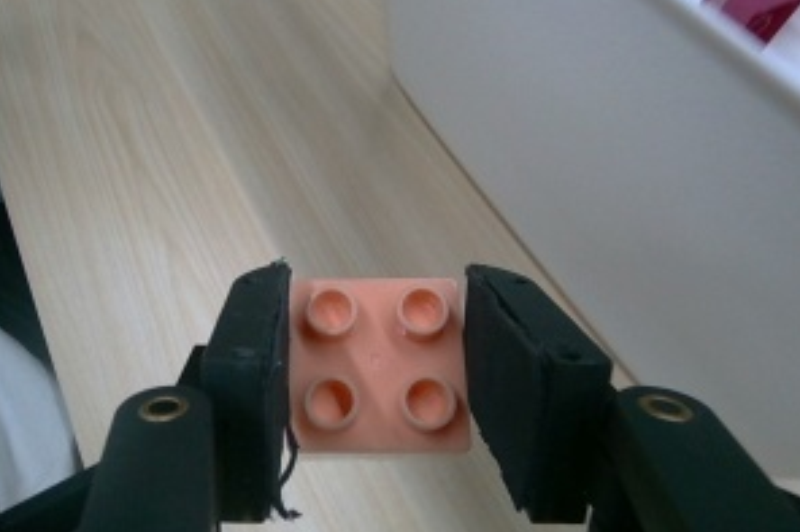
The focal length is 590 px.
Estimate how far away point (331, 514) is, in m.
0.22
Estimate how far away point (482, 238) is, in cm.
25.4
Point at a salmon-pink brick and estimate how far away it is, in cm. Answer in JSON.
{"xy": [379, 363], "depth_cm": 10.0}
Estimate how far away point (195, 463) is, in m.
0.06
